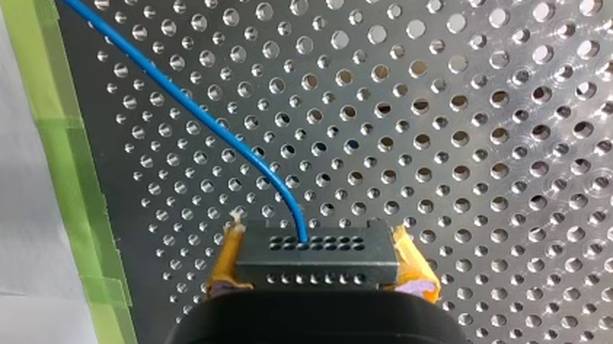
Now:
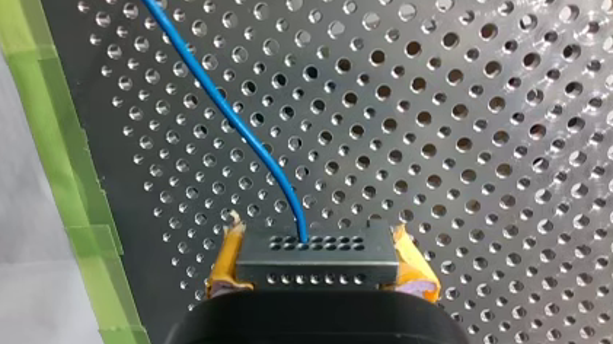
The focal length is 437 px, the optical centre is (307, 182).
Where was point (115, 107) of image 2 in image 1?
[136, 180]
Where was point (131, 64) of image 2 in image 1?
[154, 146]
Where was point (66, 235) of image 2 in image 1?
[80, 281]
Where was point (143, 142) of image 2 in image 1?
[159, 214]
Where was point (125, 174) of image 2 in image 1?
[140, 239]
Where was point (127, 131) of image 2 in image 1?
[145, 203]
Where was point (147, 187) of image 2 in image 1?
[159, 253]
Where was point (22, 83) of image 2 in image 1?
[49, 146]
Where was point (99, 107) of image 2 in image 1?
[121, 178]
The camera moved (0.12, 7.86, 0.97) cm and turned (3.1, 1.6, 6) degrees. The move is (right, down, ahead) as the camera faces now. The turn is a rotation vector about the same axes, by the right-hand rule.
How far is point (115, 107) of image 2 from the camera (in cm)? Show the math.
In image 1: (136, 180)
Lens distortion: small
Corrected for the turn = (136, 180) rotated by (-3.1, -1.6, -6) degrees = (123, 223)
Disparity in y = 223 − 107 = 116 px
Pixels from centre = 223 − 182 = 41 px
Depth = (focal length × move down − pixels from centre × move ahead) / disparity = (437 × 7.86 − 41 × 0.97) / 116 = (3434.82 − 39.77) / 116 = 3395.05 / 116 = 29.3 cm
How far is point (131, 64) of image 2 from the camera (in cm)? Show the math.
In image 1: (154, 146)
Lens distortion: small
Corrected for the turn = (154, 146) rotated by (-3.1, -1.6, -6) degrees = (139, 186)
Disparity in y = 186 − 64 = 122 px
Pixels from centre = 186 − 182 = 4 px
Depth = (focal length × move down − pixels from centre × move ahead) / disparity = (437 × 7.86 − 4 × 0.97) / 122 = (3434.82 − 3.88) / 122 = 3430.94 / 122 = 28.1 cm
